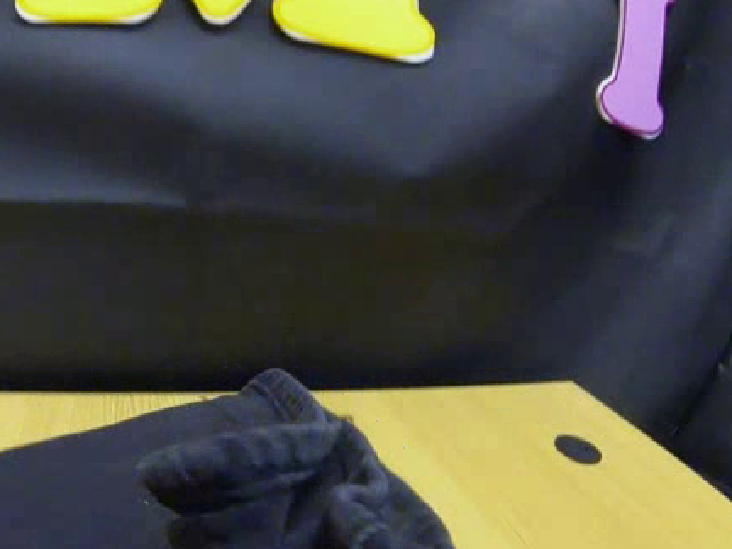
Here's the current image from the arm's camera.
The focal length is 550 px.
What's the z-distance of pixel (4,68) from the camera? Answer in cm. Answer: 30.9 centimetres
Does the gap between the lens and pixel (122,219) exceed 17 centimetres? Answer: yes
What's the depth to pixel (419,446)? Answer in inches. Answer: 16.5 inches
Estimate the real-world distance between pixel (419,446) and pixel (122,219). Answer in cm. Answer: 31.0 centimetres
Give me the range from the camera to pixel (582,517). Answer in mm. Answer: 362 millimetres
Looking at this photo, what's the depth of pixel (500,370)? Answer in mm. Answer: 596 millimetres
